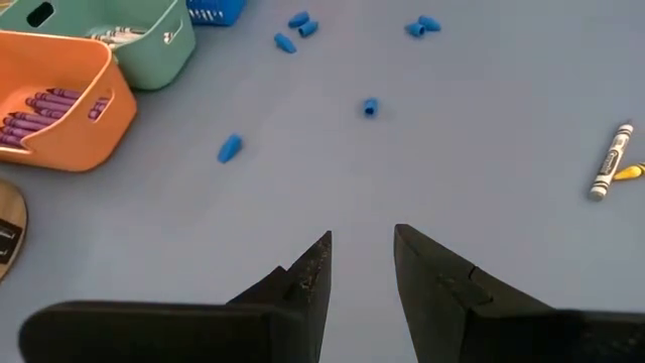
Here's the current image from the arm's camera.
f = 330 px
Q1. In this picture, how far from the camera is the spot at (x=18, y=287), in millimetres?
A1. around 225 millimetres

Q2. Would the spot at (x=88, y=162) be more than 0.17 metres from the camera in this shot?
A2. yes

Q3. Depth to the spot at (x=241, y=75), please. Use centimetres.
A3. around 32.4 centimetres

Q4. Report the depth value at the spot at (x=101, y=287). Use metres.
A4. around 0.222 metres

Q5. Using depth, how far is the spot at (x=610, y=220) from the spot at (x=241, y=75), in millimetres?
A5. around 328 millimetres

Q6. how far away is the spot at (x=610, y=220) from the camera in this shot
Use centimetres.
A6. around 22.6 centimetres

